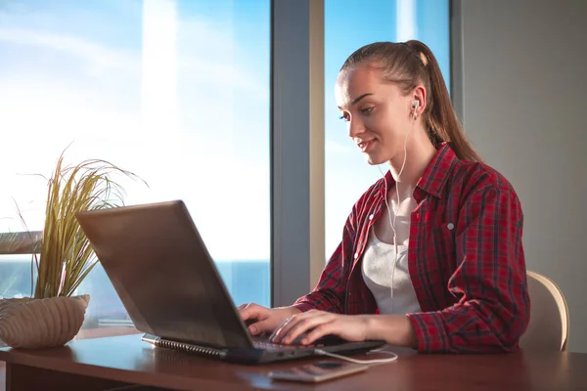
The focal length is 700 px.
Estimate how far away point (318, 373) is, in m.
0.962
